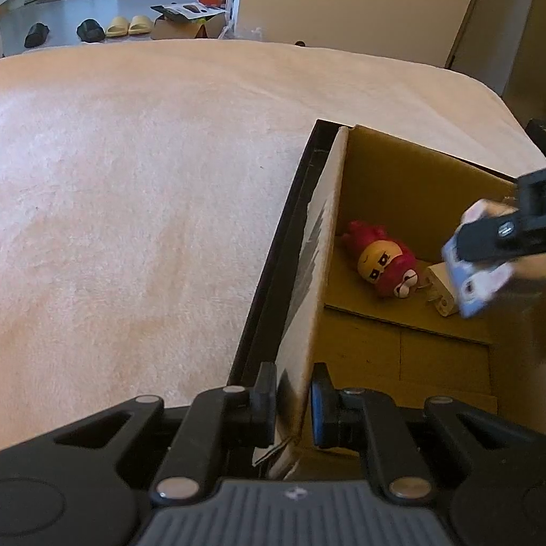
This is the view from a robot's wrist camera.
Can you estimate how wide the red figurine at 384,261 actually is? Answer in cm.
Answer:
approximately 3.3 centimeters
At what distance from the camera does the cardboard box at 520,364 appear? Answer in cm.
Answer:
approximately 21.5 centimeters
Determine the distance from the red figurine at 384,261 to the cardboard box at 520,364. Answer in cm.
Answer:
approximately 11.1 centimeters
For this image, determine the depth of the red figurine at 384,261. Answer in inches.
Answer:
approximately 9.7 inches
